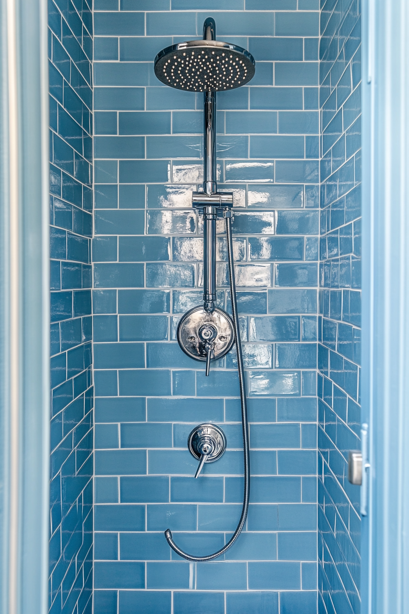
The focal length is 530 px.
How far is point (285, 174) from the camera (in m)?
1.605
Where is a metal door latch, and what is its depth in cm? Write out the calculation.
Location: (360, 469)
Edge pixels: (361, 514), (362, 425)
Apparent size = sqrt((362 - 361)^2 + (514 - 425)^2) = 89 px
Real size: about 16.3 cm
Depth = focal length * real size / apparent size = 530 * 16.3 / 89 = 97.1 cm
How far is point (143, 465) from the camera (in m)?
1.621
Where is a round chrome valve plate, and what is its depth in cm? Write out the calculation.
Location: (205, 333)
Edge pixels: (177, 334), (233, 332)
Apparent size = sqrt((233 - 177)^2 + (334 - 332)^2) = 56 px
Real size: about 17.1 cm
Depth = focal length * real size / apparent size = 530 * 17.1 / 56 = 161.8 cm
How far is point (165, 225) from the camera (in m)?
1.607
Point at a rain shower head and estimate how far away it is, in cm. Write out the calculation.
Location: (205, 64)
Edge pixels: (154, 64), (255, 63)
Apparent size = sqrt((255 - 154)^2 + (64 - 63)^2) = 101 px
Real size: about 24.6 cm
Depth = focal length * real size / apparent size = 530 * 24.6 / 101 = 129.1 cm
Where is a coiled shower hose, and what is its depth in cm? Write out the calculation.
Location: (243, 410)
Edge pixels: (216, 558), (231, 214)
Apparent size = sqrt((231 - 216)^2 + (558 - 214)^2) = 344 px
Real size: about 98.0 cm
Depth = focal length * real size / apparent size = 530 * 98.0 / 344 = 151.0 cm
